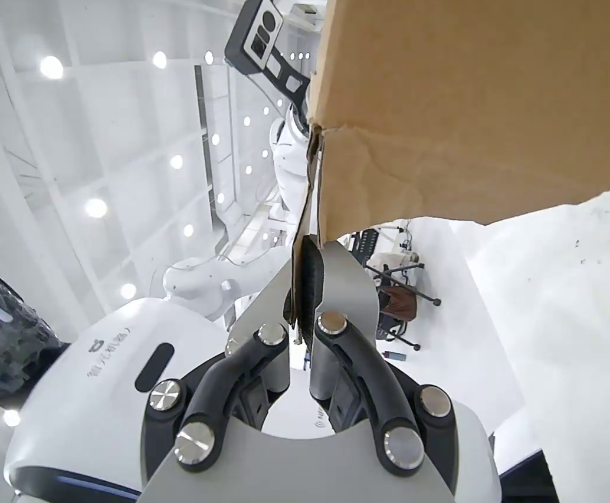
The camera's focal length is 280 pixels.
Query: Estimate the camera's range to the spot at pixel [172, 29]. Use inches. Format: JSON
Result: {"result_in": 144.4}
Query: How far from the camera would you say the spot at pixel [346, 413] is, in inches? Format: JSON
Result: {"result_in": 3.1}
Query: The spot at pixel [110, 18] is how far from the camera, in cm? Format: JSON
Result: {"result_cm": 301.6}
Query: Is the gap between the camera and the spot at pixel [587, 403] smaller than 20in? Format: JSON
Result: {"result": true}
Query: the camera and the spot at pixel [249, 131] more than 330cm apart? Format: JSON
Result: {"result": true}
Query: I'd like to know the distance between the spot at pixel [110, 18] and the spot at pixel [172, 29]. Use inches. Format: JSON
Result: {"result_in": 32.9}
